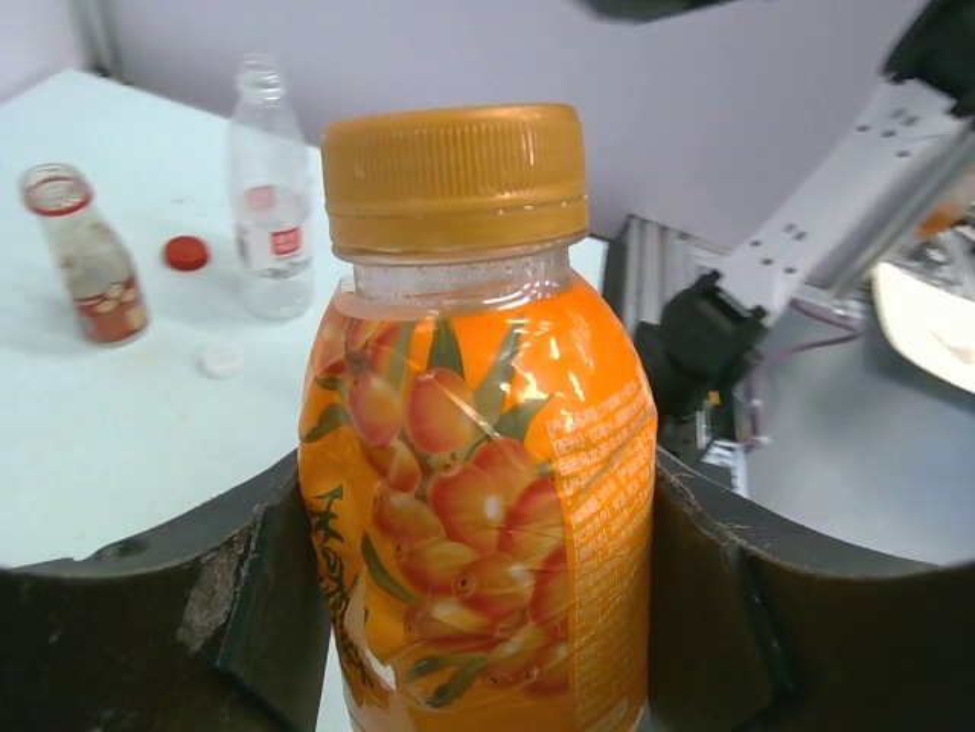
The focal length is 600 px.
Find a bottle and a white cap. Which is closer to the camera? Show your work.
Bottle: at (479, 426), depth ~ 8.6 cm
White cap: at (221, 359), depth ~ 51.3 cm
Comparison: 8.6 < 51.3
Closer to the camera: bottle
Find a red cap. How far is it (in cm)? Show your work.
Pixel: (188, 255)
Endpoints: (165, 253), (207, 253)
Size in the image = 207 - 165 = 42 px
Actual size ~ 3.8 cm
Distance from the camera = focal length * actual size / size in the image = 600 * 3.8 / 42 = 54.3 cm
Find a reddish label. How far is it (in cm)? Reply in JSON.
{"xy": [113, 316], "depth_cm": 47.2}
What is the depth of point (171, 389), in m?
0.484
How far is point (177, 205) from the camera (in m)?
0.621
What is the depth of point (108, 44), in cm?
77.5
